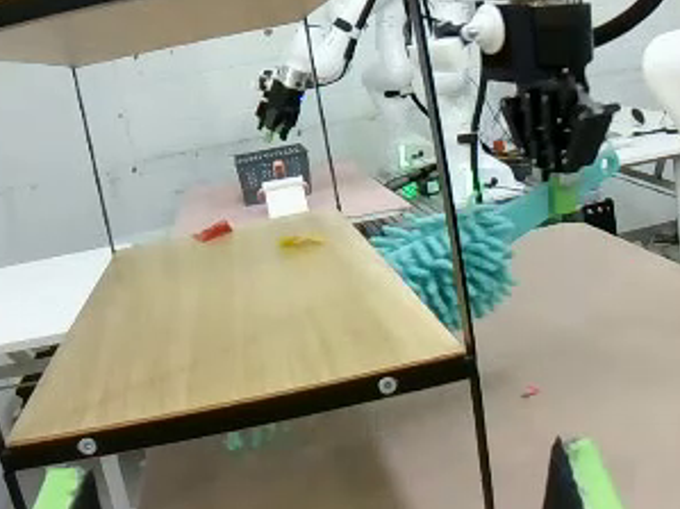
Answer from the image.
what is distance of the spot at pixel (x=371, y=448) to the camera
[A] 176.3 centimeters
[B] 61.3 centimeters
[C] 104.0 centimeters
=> B
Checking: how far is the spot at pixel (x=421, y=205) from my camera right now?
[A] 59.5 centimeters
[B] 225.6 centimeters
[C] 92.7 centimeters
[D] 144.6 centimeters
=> B
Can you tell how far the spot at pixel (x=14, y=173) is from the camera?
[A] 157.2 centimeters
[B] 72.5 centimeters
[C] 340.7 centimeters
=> C
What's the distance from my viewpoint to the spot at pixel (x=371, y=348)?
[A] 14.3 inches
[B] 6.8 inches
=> A
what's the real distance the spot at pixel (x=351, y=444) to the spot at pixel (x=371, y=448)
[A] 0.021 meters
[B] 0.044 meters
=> A
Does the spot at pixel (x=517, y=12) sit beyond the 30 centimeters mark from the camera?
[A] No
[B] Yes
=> B
